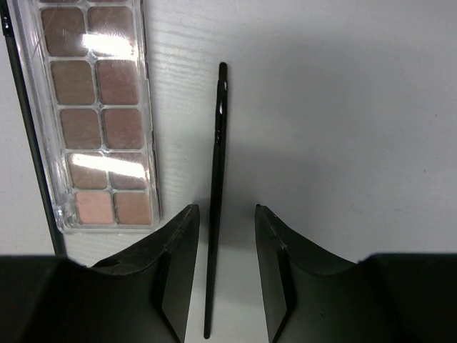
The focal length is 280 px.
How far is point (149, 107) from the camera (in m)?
0.13
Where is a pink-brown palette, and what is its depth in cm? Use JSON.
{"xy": [96, 114], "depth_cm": 13.2}
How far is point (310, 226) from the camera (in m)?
0.15
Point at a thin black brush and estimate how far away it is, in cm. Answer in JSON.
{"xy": [214, 214], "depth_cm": 14.9}
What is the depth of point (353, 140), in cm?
13.6
